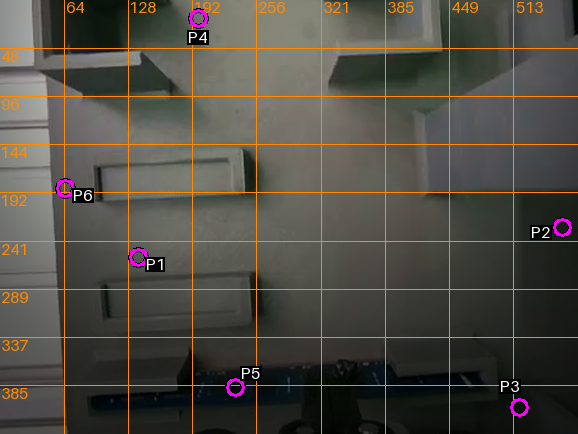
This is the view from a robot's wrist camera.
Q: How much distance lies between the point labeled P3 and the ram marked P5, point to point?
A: 11.3 cm.
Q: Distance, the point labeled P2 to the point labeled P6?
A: 19.4 cm.
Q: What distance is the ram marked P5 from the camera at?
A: 18.2 cm.
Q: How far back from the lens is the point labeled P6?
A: 19.3 cm.
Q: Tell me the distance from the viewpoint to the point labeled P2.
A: 19.8 cm.
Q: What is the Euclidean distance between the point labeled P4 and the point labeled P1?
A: 9.4 cm.
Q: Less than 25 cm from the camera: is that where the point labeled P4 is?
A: Yes.
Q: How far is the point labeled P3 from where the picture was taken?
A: 20.0 cm.
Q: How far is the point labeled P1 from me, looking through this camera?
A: 19.5 cm.
